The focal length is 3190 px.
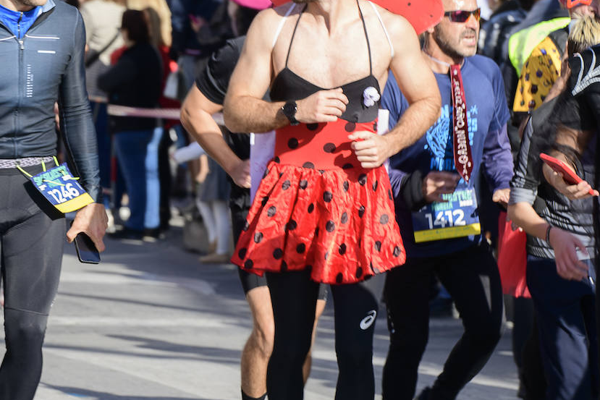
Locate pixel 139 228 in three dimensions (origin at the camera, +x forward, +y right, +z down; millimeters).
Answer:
(25850, -1300, 234)

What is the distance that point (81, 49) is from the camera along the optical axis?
11.5 m

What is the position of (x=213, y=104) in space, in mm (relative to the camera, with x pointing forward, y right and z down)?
(11895, -321, -356)

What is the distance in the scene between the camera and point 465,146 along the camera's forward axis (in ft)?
40.2

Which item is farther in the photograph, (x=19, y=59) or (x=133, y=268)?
(x=133, y=268)

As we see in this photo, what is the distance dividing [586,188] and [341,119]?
45.5 inches

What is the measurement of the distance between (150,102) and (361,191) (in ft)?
49.4

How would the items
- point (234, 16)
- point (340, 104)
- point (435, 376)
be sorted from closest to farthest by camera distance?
point (340, 104) → point (435, 376) → point (234, 16)

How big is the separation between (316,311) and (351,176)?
0.65m

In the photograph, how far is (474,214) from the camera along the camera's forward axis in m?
12.4

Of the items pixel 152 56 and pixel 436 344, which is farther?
pixel 152 56

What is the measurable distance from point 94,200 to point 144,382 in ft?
14.5

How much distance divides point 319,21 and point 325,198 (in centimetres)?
61

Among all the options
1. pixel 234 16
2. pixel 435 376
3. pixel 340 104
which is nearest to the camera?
pixel 340 104

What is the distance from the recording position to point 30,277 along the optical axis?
11.1m

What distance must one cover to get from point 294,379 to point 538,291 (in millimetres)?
1388

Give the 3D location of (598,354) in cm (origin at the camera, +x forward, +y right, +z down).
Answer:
(1066, 100, 52)

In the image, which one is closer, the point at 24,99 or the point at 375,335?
the point at 24,99

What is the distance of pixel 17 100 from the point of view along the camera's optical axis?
11.0 meters

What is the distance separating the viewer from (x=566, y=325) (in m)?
11.7

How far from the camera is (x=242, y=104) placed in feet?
34.4

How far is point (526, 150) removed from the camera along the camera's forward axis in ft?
34.0

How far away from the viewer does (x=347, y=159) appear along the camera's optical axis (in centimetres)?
1055
